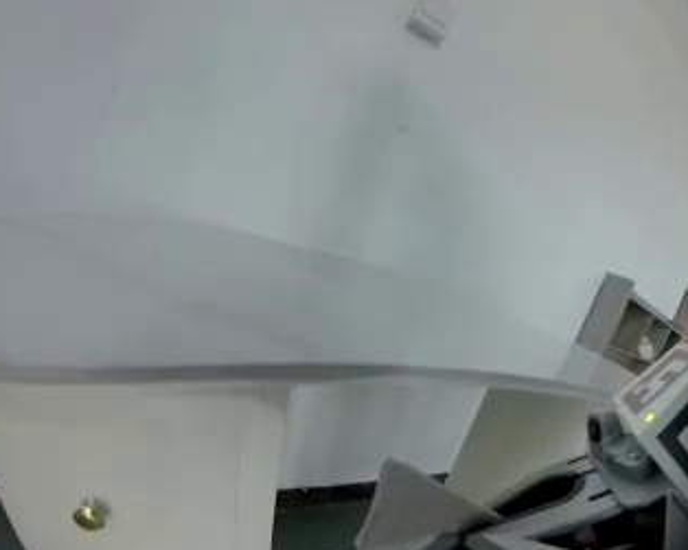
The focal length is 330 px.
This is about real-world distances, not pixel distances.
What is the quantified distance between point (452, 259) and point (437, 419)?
0.547 meters

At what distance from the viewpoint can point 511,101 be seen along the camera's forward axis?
2.665 ft

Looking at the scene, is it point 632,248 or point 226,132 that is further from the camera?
point 632,248

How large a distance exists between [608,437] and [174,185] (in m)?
0.768

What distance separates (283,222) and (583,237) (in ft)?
3.162

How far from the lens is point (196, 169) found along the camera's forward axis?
0.677m

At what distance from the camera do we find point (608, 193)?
0.978 metres

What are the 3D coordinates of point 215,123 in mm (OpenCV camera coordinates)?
(-251, -292, 670)

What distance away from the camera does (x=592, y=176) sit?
939 millimetres

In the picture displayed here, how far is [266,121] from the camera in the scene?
69.3cm

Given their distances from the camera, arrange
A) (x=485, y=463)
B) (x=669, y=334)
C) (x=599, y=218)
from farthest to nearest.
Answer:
(x=669, y=334)
(x=599, y=218)
(x=485, y=463)

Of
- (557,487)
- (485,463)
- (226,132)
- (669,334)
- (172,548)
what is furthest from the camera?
(669,334)

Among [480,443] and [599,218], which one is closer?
[480,443]

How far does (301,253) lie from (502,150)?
579 millimetres

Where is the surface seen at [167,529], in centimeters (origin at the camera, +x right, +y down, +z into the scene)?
(-20.2, 23.5, 27.8)

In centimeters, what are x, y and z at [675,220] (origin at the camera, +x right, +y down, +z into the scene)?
(153.5, -40.6, 114.4)

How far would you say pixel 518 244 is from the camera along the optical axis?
91.3 centimetres

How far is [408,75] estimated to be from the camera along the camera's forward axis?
74.2cm

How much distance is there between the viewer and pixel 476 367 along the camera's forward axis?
0.286 meters

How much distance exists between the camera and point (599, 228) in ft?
3.278

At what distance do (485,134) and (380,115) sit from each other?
0.280 m

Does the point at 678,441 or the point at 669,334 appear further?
the point at 669,334

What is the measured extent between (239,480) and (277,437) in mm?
66
